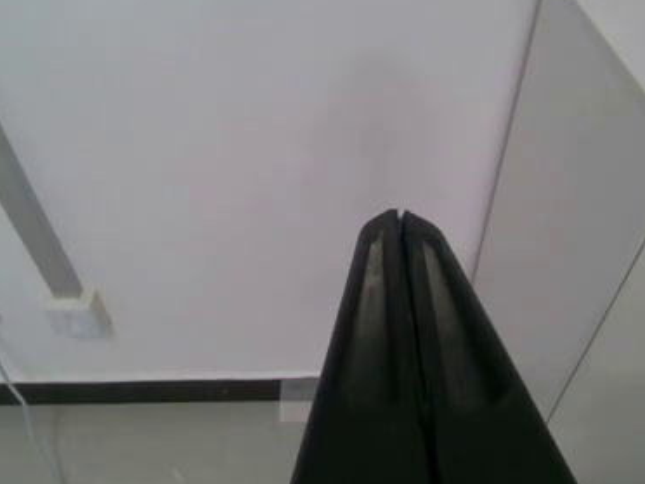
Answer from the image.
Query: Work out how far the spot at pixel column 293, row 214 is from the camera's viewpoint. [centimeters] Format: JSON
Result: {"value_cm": 76.2}
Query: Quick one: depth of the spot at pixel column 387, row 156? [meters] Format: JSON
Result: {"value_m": 0.693}
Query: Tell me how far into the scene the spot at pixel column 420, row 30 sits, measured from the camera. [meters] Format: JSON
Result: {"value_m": 0.582}
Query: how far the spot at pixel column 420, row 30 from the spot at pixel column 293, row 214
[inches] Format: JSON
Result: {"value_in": 11.4}
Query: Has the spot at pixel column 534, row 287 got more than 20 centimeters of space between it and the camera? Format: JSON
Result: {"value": true}
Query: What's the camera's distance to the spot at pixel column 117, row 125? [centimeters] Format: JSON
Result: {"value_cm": 66.4}
